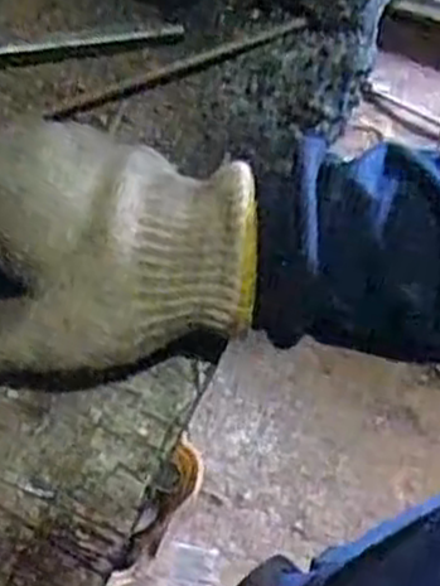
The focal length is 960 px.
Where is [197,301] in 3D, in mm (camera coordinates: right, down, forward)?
(-9, 3, 353)

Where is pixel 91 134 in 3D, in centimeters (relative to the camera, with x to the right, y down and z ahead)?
(-5.2, -6.4, 38.5)

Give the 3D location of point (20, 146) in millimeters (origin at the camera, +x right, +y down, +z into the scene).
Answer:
(-75, -55, 355)

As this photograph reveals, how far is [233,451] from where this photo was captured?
1.270m

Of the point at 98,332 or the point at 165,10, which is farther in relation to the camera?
the point at 165,10

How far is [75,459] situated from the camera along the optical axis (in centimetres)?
37.1

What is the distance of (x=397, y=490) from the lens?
1297 millimetres

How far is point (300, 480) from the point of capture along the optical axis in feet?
4.188

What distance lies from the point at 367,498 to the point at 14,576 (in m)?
0.987

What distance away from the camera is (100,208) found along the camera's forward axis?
0.346m

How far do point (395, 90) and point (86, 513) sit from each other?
1.272m

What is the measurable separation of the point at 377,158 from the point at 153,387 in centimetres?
12.4

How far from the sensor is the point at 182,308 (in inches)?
13.93

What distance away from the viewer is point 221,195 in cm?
36.2

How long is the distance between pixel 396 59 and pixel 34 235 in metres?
1.262

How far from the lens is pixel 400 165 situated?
35.5 centimetres

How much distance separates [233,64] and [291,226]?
134mm

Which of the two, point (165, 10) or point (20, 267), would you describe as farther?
point (165, 10)

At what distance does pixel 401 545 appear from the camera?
1.169ft

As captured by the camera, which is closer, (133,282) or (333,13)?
(133,282)

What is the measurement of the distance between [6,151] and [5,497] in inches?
5.19
